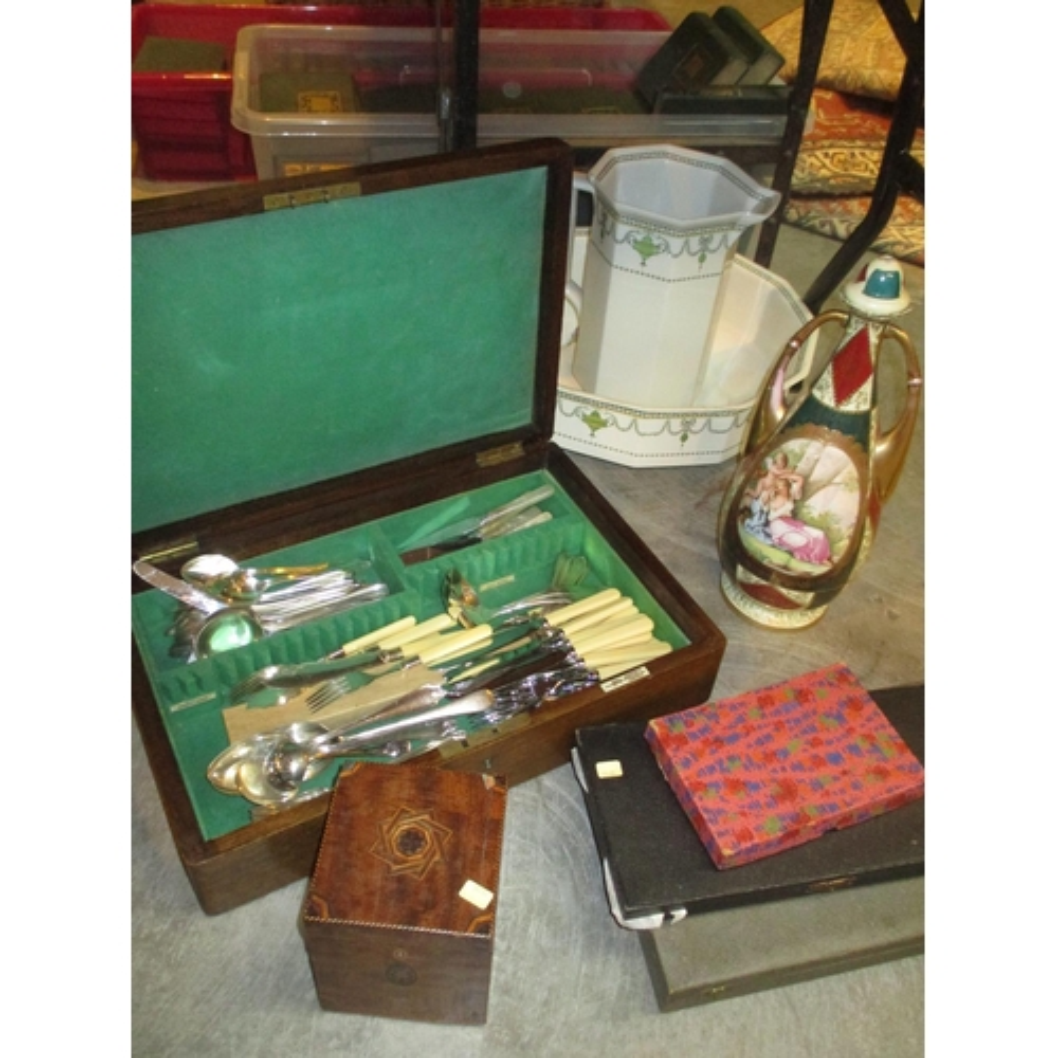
**Can you estimate how long the silver spoon at pixel x=360, y=739 is?**
close to 0.203m

**Can you estimate how long the gold painted vase at pixel x=819, y=464 is?**
close to 0.307m

**Can you estimate how long the pink patterned box at pixel x=783, y=764 is?**
close to 0.183m

**would the wooden canteen box at pixel x=360, y=451 be more than 0.64m across
(yes/no)**
no

**What is the distance between the camera and the hinged box lid at pixel x=343, y=326?**
Depth: 1.113m.

